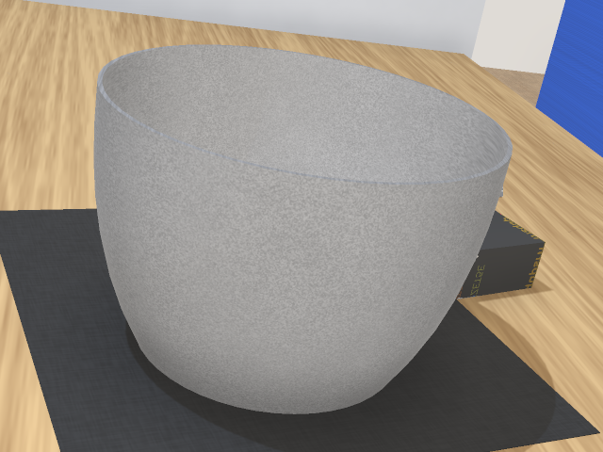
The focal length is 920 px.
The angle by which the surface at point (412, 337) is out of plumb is 16 deg.
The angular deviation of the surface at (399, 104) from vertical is 1 deg.
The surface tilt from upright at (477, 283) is 0 deg.
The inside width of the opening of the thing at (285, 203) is 18.4cm.
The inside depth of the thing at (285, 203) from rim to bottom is 11.7cm.
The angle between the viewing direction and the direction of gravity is 66 deg.
